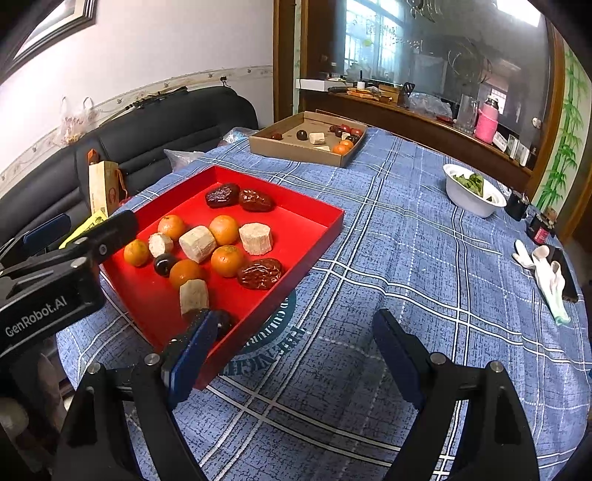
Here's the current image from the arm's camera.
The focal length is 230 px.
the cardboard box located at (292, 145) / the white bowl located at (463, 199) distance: 12.9 inches.
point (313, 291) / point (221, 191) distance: 7.3 inches.
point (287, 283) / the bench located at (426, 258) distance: 6.9 inches.
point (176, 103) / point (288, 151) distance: 37.3 inches.
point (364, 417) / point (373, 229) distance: 8.6 inches.
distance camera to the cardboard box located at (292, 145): 15.4 inches.
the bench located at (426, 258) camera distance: 9.7 inches.
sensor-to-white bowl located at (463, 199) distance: 12.3 inches.
